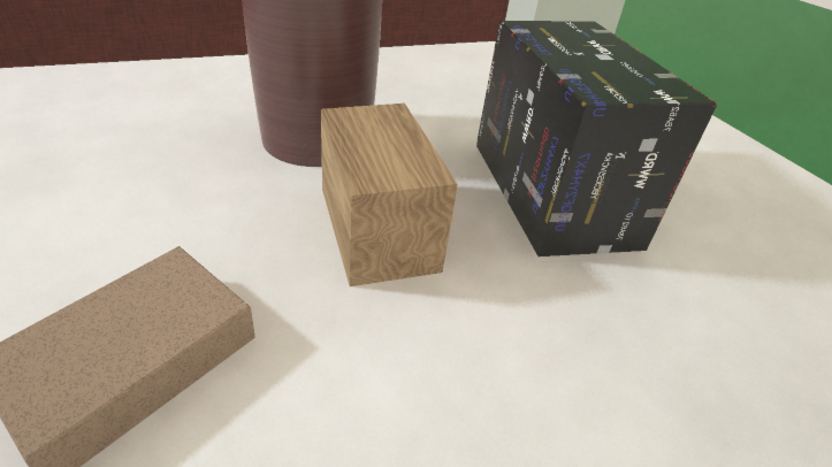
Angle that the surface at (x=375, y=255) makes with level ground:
90 deg
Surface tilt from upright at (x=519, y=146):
0 deg
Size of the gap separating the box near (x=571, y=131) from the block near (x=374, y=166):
5 cm
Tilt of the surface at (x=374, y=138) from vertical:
90 deg
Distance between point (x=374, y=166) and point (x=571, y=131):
9 cm
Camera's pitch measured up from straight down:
50 deg
